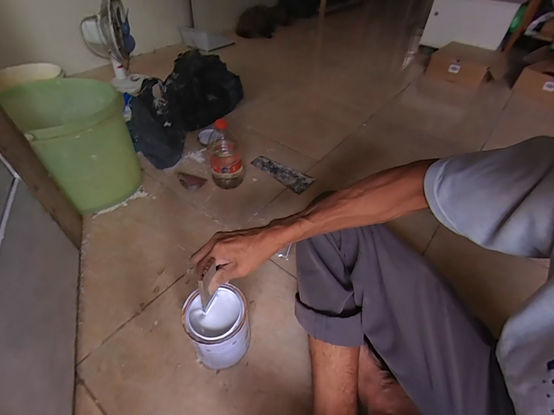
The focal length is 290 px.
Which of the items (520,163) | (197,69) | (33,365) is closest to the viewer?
(520,163)

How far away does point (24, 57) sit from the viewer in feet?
5.28

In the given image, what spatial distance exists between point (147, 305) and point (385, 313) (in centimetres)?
46.9

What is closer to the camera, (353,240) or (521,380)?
(521,380)

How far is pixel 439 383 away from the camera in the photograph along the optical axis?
0.38m

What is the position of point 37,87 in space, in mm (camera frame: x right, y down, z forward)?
(-630, -317, 762)

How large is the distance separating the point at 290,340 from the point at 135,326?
307 mm

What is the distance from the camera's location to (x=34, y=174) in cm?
55.7

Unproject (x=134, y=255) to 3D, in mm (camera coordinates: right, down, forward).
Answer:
(-340, 115, 690)

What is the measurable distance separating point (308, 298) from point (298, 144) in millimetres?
775

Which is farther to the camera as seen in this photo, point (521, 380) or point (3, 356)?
point (3, 356)

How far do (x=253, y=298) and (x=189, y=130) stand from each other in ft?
2.18

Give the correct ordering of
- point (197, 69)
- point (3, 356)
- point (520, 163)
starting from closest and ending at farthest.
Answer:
point (520, 163) → point (3, 356) → point (197, 69)

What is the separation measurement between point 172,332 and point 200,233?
24.3 centimetres

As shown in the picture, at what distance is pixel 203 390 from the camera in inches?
19.49

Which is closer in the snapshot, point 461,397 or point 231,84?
point 461,397

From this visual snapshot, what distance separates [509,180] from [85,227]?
2.806 ft

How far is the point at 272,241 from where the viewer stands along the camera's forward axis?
0.42 meters

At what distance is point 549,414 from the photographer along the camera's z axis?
24.7cm

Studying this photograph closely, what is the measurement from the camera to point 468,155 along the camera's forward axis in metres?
0.35

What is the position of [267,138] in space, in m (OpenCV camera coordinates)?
(-0.036, -0.258, 1.080)

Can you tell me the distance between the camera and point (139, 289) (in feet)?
2.04

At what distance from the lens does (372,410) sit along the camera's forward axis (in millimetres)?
427
